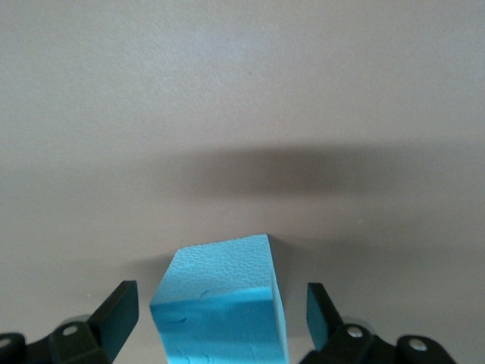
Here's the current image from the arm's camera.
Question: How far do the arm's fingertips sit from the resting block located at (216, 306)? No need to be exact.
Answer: 1 inch

